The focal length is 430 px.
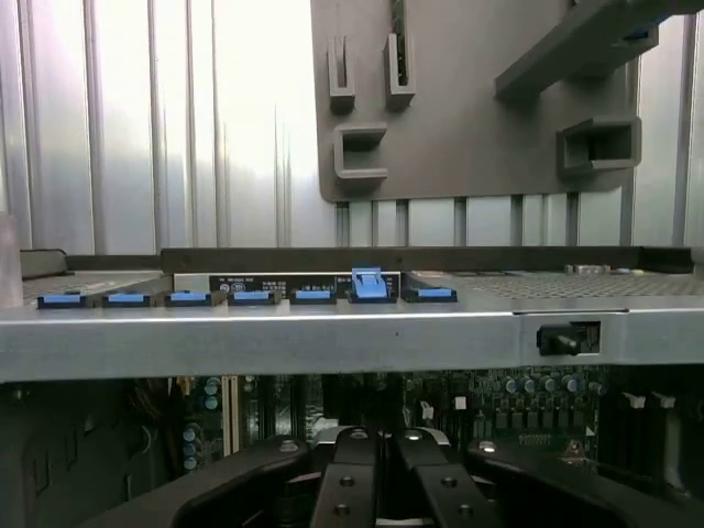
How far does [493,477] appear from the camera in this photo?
0.096m

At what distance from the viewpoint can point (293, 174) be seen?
0.942 ft

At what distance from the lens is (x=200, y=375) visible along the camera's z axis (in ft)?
0.402

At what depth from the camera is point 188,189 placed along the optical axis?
0.284 meters

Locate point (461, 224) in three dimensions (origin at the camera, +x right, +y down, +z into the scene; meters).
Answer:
(0.075, -0.030, 0.294)

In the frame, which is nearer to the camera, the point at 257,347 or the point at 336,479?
the point at 336,479

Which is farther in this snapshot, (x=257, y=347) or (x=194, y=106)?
(x=194, y=106)

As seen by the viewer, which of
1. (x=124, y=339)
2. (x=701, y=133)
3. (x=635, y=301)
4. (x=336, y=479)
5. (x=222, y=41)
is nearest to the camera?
(x=336, y=479)

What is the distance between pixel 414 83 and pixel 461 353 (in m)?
0.192

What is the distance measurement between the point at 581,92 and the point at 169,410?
318mm

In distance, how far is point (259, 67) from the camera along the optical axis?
0.283m

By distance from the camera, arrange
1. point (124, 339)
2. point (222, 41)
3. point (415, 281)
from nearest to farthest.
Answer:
point (124, 339)
point (415, 281)
point (222, 41)

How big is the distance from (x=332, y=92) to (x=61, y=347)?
0.662 ft

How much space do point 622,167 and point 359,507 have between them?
26.5 centimetres

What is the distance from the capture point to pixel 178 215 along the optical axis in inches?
11.18

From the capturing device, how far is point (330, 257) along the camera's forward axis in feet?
0.906

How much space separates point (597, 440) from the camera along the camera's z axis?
11.40 inches

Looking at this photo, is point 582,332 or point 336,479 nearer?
point 336,479

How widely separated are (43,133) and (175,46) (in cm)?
10.2

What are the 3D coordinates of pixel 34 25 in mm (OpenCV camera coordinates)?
(-202, -155, 274)

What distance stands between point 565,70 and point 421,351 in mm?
205

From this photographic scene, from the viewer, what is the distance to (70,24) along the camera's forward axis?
27.5cm

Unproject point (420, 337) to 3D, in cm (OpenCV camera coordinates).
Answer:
(2.0, 2.0, 12.5)
